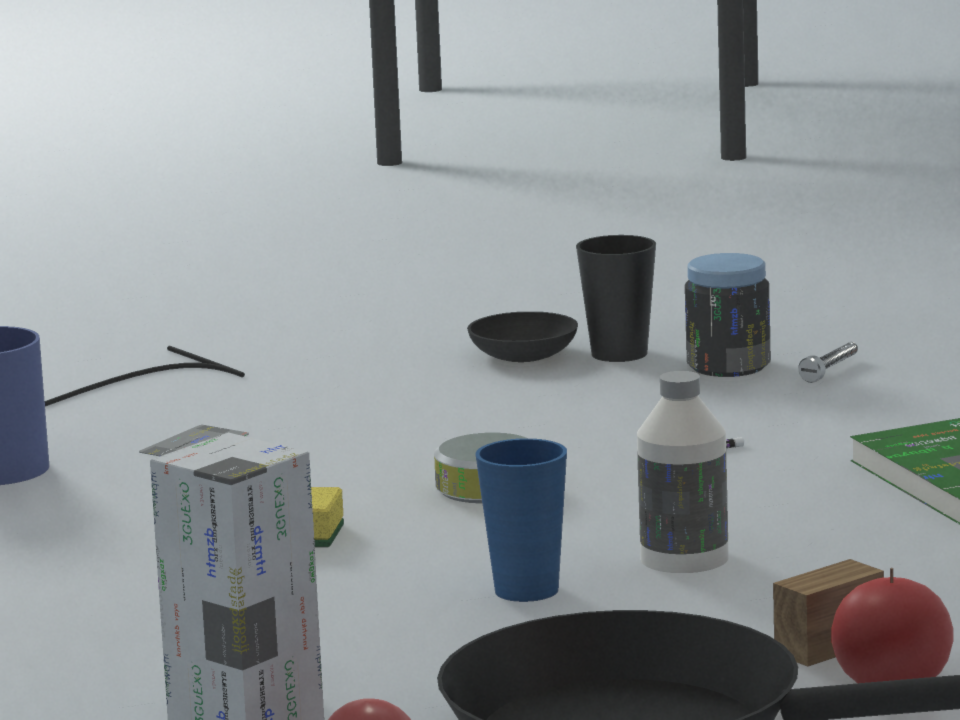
Which is nearer to the camera, would you say: the spot at pixel (817,657) or the jar @ (727,315)?
Answer: Should be the spot at pixel (817,657).
Which is nearer to the camera, would you say: the bowl @ (523,335) or the spot at pixel (305,690)?
Answer: Should be the spot at pixel (305,690).
Which is nearer to the camera, would you say: the spot at pixel (957,440) or the spot at pixel (123,272)?
Answer: Should be the spot at pixel (957,440).
Which is nearer to the camera, would you say: the spot at pixel (638,276) or the spot at pixel (551,518)?
Answer: Should be the spot at pixel (551,518).
What distance separates the cup @ (617,294) from the camera, in meters? A rough figure will do.
Answer: The cup @ (617,294) sits about 3.3m away.
Find out if the spot at pixel (951,455) is farther than 1m from the camera
Answer: yes
Please estimate how far the bowl @ (523,335) lies from the jar @ (727,315). (in meters) A rough figure will do.
Answer: They're about 0.2m apart.
